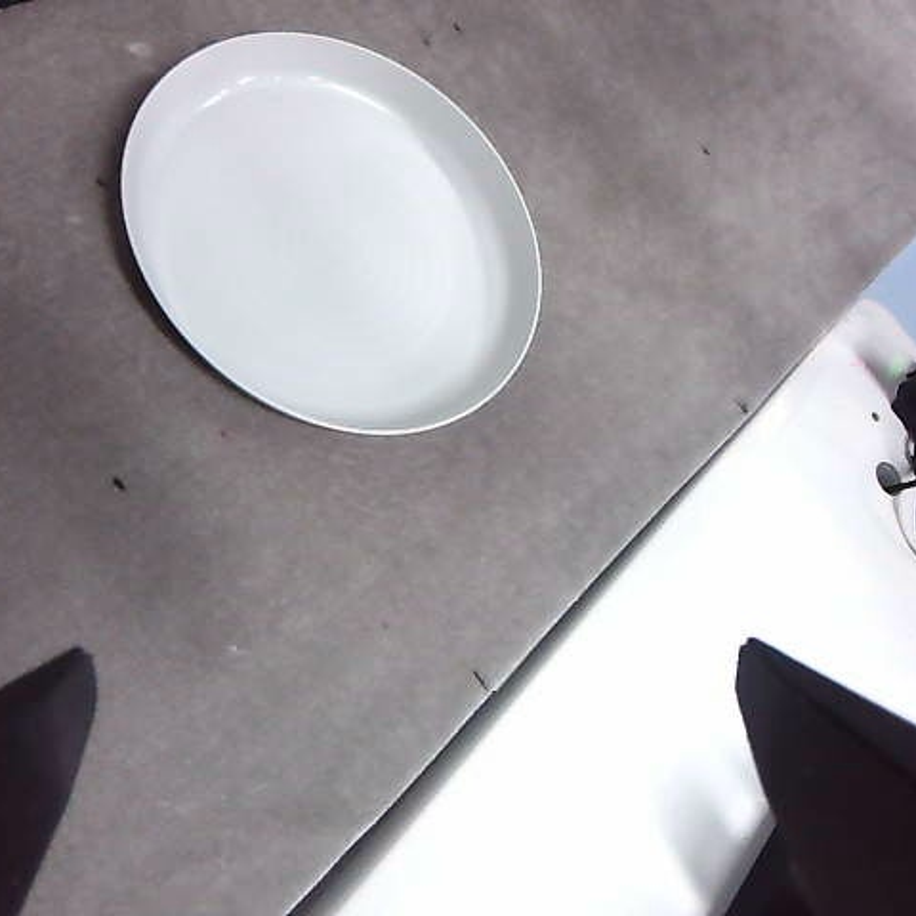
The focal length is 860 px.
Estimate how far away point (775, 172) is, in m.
0.54
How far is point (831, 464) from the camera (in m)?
0.48
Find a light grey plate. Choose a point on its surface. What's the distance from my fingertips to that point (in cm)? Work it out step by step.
Where the fingertips would meet: at (425, 667), depth ≈ 12.3 cm
Light grey plate: at (331, 229), depth ≈ 37.8 cm
Forward = object depth - fingertip depth = 37.8 - 12.3 = 25.5 cm
Right of the fingertips ≈ -3.9 cm
Down from the fingertips ≈ -13.0 cm
Total distance = √(forward² + right² + down²) = √(25.5² + (-3.9)² + (-13.0)²) = 28.9 cm
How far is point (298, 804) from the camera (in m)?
0.31
